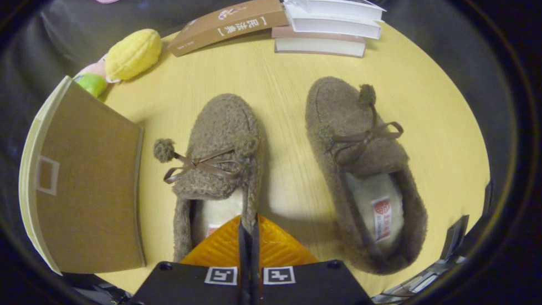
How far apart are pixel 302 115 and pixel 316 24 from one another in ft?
0.69

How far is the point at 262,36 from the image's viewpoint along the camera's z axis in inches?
12.95

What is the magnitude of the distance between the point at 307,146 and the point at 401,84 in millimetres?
232

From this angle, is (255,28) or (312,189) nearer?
(312,189)

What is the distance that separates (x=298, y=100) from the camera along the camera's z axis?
0.25 metres

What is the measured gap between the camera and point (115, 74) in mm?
274

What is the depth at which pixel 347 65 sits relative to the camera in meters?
0.27

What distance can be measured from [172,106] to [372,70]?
36.5 centimetres

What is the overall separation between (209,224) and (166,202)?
0.335ft

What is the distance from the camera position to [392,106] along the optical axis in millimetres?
225

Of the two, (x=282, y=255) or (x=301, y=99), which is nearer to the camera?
(x=282, y=255)

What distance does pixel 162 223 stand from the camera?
197mm

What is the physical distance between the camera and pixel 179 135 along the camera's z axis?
248mm

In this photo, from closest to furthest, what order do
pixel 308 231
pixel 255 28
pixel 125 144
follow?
pixel 308 231, pixel 125 144, pixel 255 28

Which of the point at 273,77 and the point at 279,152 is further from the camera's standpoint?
the point at 273,77

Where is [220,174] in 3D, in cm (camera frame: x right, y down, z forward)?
(-3.9, 2.0, 13.6)

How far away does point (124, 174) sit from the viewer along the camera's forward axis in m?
0.20

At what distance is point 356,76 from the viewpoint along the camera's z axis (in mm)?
255

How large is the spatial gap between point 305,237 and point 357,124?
0.459ft

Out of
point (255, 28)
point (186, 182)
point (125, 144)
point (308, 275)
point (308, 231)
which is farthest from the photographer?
point (255, 28)

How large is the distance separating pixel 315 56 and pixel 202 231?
34.8 cm

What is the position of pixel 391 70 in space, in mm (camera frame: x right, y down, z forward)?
(234, -173, 254)

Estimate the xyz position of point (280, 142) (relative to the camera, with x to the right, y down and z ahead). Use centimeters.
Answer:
(1.1, -1.4, 22.3)
